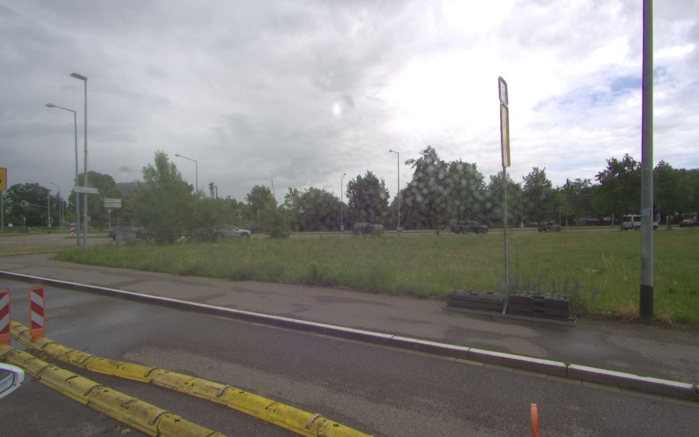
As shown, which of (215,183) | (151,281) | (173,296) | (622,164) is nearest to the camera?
(173,296)

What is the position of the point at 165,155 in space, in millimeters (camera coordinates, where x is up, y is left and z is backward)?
(4056, 12365, -25018)

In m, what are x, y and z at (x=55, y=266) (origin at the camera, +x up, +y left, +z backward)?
(-1.66, 10.60, -13.42)

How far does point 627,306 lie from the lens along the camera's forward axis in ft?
17.8

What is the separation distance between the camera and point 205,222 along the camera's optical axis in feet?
84.8

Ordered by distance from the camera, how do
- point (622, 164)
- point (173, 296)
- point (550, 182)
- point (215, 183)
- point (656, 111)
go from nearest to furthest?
point (656, 111) → point (173, 296) → point (215, 183) → point (622, 164) → point (550, 182)

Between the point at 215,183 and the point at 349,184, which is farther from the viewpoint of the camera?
the point at 349,184

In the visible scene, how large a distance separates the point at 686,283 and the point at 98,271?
52.1 ft

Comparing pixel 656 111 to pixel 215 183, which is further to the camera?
pixel 215 183

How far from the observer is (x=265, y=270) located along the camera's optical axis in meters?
10.1

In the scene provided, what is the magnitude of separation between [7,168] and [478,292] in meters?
23.4

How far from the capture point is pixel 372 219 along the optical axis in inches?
2982

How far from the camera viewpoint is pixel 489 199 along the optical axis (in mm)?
76910

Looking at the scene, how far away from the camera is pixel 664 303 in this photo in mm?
6051

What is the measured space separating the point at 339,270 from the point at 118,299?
193 inches

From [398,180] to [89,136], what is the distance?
31.4m

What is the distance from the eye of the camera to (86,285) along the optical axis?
930 centimetres

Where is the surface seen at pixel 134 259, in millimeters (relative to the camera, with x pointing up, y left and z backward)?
(-1471, 8002, -13825)

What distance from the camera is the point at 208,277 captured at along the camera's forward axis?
10.1 m

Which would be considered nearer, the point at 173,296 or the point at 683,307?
the point at 683,307

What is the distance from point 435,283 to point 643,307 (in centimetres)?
356

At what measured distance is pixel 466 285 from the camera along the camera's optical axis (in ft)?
24.8

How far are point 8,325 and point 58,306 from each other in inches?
654
